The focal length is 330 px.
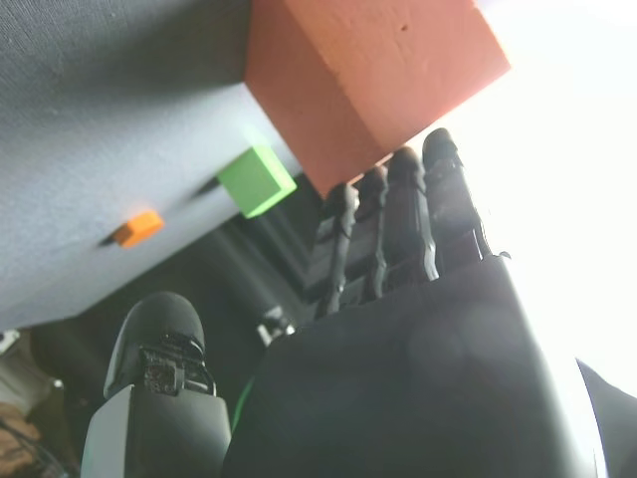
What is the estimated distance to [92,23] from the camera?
120mm

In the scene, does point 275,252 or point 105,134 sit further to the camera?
point 275,252

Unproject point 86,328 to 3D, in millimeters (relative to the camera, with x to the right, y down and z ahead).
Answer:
(-555, 161, 708)

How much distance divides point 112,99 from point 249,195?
239 millimetres

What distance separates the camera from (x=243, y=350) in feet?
2.656

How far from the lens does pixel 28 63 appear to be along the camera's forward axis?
4.62 inches

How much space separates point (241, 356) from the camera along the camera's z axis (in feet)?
2.642

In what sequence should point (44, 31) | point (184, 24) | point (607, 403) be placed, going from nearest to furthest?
point (44, 31), point (184, 24), point (607, 403)

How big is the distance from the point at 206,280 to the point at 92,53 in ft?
2.369

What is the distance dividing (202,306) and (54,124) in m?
0.688

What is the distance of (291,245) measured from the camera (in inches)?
36.65

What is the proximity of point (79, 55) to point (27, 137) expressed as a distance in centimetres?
5.4

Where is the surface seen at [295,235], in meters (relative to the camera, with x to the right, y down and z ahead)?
(-0.131, -0.054, 0.938)

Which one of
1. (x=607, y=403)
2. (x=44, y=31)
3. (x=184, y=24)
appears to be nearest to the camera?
(x=44, y=31)

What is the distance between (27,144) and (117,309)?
0.693 meters

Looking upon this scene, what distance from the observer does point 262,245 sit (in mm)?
902

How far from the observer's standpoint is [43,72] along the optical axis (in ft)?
0.410

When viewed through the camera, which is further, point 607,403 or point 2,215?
point 607,403

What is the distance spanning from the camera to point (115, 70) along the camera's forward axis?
15.0cm

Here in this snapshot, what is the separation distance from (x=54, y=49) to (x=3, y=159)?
70 mm

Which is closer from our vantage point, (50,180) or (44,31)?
(44,31)

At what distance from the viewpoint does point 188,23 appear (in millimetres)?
154

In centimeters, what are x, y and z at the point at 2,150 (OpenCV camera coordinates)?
(-15.7, -4.8, 14.7)
